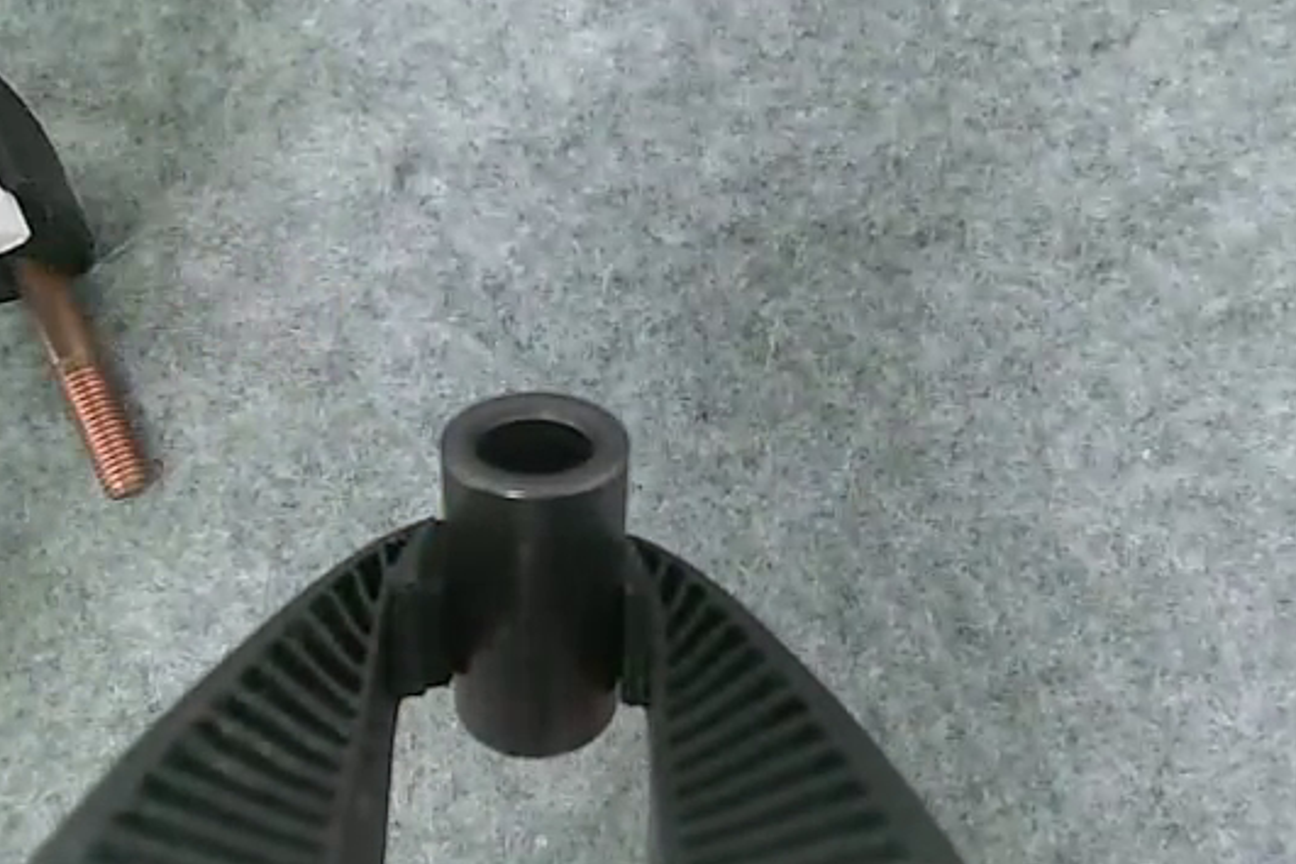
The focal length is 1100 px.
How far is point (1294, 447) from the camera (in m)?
0.214
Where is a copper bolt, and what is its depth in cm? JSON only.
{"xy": [67, 330], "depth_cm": 22.7}
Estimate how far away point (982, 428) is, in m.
0.219
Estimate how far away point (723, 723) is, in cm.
9.9
